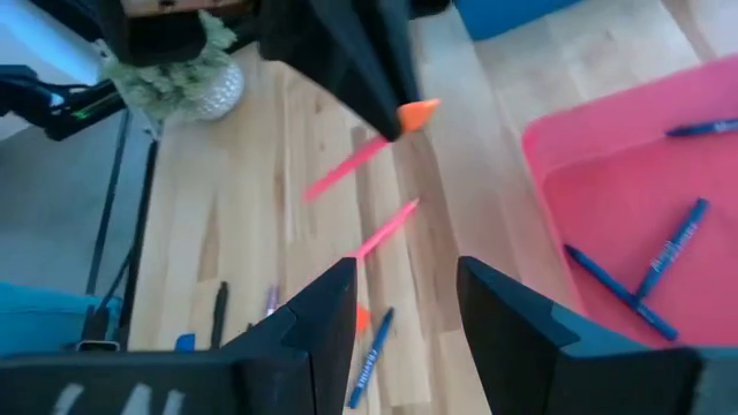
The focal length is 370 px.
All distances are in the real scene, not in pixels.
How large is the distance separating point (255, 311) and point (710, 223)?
39.6 centimetres

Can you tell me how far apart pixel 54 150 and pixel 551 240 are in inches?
143.51

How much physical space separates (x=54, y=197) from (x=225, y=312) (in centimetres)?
298.4

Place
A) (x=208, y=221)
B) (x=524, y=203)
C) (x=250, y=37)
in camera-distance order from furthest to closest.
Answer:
(x=250, y=37), (x=208, y=221), (x=524, y=203)

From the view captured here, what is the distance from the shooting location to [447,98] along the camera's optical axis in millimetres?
397

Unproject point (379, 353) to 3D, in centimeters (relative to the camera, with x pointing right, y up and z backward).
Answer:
(0.4, -12.5, -32.4)

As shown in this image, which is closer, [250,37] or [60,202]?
[250,37]

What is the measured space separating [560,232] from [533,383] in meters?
0.27

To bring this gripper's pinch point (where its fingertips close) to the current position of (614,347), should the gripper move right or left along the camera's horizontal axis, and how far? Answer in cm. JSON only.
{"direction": "right", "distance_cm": 2.7}

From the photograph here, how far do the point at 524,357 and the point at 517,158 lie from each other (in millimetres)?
300

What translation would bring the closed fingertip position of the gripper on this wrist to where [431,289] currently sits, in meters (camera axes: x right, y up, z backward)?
(0.039, -0.052, -0.218)

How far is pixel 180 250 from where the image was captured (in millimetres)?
470

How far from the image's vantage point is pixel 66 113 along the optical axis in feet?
2.23

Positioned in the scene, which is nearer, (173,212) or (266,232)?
(266,232)

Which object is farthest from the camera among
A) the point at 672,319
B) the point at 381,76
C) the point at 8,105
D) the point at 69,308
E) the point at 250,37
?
the point at 69,308

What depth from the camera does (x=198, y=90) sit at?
451 millimetres

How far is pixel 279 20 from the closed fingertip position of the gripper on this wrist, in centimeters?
11.5

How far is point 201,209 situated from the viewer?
0.48 m

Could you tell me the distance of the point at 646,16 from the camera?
0.34 m

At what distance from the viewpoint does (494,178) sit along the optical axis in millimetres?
343

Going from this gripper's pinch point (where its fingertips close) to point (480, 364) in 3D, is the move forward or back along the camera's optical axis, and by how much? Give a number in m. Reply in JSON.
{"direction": "back", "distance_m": 0.019}

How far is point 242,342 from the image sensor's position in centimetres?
6.1

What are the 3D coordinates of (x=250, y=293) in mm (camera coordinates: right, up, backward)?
(-133, -91, -401)

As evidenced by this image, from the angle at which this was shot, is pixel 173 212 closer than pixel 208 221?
No

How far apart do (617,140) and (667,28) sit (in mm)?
130

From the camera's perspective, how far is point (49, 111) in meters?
0.67

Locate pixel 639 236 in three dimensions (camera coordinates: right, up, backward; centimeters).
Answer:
(19.9, -2.1, -28.0)
